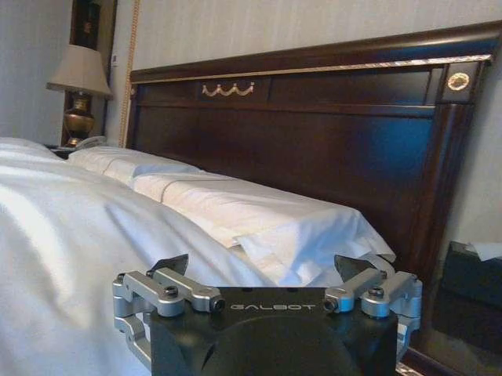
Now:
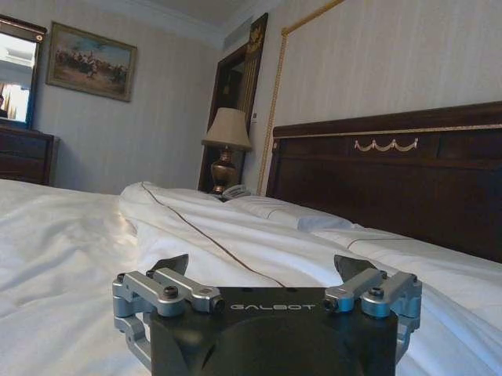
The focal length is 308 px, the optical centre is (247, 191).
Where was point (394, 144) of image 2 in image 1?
[235, 88]
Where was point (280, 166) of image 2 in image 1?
[139, 114]
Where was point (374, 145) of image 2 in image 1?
[219, 89]
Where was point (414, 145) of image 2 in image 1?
[251, 89]
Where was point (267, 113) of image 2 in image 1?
[127, 55]
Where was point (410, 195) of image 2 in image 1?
[247, 139]
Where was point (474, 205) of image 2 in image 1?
[294, 146]
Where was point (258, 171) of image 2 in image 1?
[120, 122]
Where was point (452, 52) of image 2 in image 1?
out of view
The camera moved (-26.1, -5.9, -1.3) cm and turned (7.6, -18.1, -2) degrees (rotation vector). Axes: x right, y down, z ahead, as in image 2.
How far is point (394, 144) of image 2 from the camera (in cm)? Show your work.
In image 1: (235, 88)
Lens distortion: small
Without the rotation = (235, 88) rotated by (-7.6, 18.1, 2) degrees = (336, 130)
Shift in x = 336 - 394 = -58 px
Pixels from centre = 336 - 247 = 89 px
Depth = (focal length * move right - pixels from centre * move ahead) / shift = (308 * (-26.1) - 89 * (-1.3)) / (-58) = (-8038.8 - (-115.7)) / (-58) = -7923.1 / (-58) = 136.6 cm
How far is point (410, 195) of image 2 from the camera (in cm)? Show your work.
In image 1: (247, 139)
Lens distortion: small
Without the rotation = (247, 139) rotated by (-7.6, 18.1, 2) degrees = (348, 181)
Shift in x = 348 - 410 = -62 px
Pixels from centre = 348 - 247 = 101 px
Depth = (focal length * move right - pixels from centre * move ahead) / shift = (308 * (-26.1) - 101 * (-1.3)) / (-62) = (-8038.8 - (-131.3)) / (-62) = -7907.5 / (-62) = 127.5 cm
